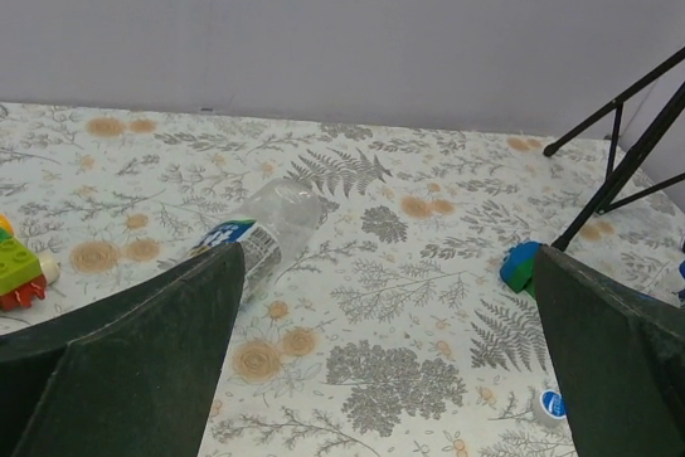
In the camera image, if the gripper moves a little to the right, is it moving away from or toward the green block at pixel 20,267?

away from

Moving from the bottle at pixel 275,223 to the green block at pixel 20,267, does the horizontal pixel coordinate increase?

no

